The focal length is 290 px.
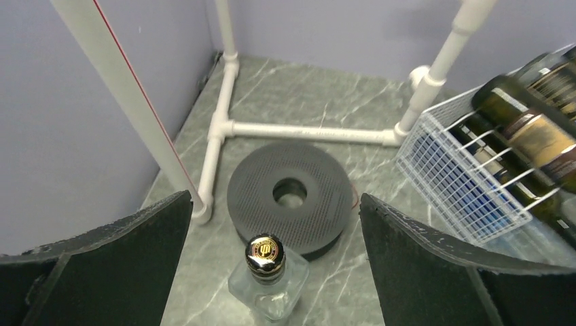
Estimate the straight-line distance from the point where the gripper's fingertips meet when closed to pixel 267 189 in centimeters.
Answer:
32.4

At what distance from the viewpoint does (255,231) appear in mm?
434

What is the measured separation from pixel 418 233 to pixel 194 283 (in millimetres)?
441

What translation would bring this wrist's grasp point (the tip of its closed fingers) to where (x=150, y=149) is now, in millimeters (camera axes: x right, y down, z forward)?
(-138, -34, 158)

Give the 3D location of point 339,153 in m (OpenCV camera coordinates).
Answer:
(0.106, -0.024, 0.589)

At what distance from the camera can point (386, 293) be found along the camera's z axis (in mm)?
111

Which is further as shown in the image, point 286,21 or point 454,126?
point 286,21

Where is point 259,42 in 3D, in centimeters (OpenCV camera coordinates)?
(-6.8, -29.8, 71.2)

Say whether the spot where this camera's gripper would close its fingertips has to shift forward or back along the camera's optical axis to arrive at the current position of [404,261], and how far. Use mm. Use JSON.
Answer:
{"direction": "back", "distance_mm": 54}

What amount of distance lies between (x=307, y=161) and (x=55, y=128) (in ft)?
1.138

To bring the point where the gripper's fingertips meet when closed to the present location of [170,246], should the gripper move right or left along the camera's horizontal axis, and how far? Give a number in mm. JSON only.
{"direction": "left", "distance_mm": 42}

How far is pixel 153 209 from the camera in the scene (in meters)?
0.113

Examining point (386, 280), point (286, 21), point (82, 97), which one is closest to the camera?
point (386, 280)

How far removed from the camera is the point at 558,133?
401 millimetres

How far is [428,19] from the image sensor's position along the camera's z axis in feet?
1.898

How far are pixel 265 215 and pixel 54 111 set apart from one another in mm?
297

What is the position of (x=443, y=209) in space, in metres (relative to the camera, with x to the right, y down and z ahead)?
(0.270, 0.077, 0.503)

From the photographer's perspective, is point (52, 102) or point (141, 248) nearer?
point (141, 248)

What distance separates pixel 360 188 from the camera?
0.548m

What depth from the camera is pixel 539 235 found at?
1.631 feet

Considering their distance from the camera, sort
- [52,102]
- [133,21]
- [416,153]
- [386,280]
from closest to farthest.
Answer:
[386,280] < [52,102] < [133,21] < [416,153]

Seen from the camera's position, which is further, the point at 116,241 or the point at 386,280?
the point at 386,280

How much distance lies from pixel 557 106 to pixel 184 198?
572 mm

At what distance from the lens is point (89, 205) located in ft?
1.377

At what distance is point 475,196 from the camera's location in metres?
0.428

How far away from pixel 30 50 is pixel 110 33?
171 mm

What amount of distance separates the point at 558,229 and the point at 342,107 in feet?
1.411
